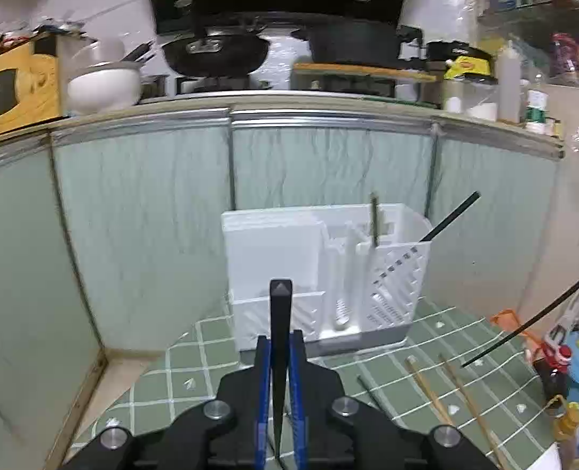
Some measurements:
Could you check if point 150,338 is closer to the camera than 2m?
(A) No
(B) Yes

B

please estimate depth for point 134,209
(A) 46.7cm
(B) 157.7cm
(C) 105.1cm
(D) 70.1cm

D

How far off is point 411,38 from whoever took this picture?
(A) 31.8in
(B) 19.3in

A

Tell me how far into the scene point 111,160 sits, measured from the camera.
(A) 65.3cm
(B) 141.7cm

A

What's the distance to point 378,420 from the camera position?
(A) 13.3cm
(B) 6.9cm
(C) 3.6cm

B

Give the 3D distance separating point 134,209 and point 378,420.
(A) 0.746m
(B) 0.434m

A

